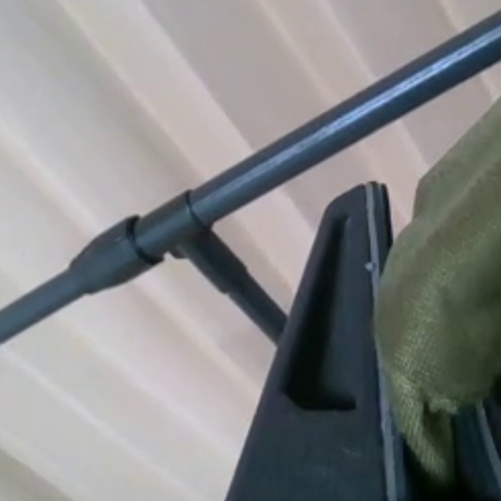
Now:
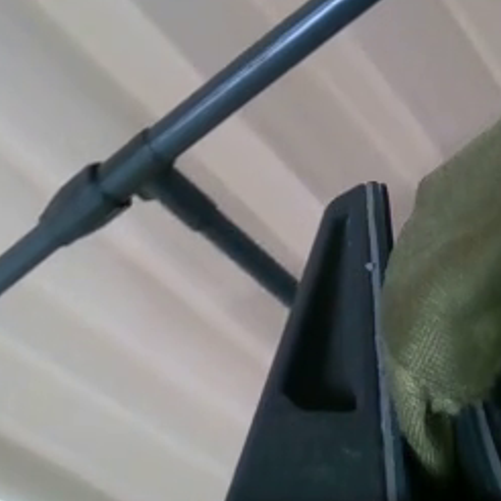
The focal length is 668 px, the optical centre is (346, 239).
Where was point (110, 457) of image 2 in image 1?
[91, 474]
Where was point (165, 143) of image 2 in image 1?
[207, 207]
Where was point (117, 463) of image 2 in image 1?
[96, 481]
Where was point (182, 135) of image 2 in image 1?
[225, 201]
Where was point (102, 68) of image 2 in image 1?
[138, 96]
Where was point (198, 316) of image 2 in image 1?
[199, 346]
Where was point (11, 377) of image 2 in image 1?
[2, 384]
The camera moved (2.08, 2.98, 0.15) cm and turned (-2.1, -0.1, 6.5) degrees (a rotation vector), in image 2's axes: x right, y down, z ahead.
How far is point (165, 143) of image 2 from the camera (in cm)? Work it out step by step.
Same point in image 1: (207, 207)
Lens distortion: small
Corrected for the turn = (207, 207) rotated by (2.1, 0.1, -6.5) degrees = (204, 198)
Parallax in y = 198 - 143 = 55 px
Pixels from centre = 198 - 239 = -41 px
Depth = (focal length × move down - pixels from centre × move ahead) / parallax = (668 × 2.98 - (-41) × 0.15) / 55 = (1990.64 - (-6.15)) / 55 = 1996.79 / 55 = 36.3 cm
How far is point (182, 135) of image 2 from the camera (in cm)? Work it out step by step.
Same point in image 1: (225, 201)
Lens distortion: small
Corrected for the turn = (225, 201) rotated by (2.1, 0.1, -6.5) degrees = (221, 190)
Parallax in y = 190 - 135 = 55 px
Pixels from centre = 190 - 239 = -49 px
Depth = (focal length × move down - pixels from centre × move ahead) / parallax = (668 × 2.98 - (-49) × 0.15) / 55 = (1990.64 - (-7.35)) / 55 = 1997.99 / 55 = 36.3 cm
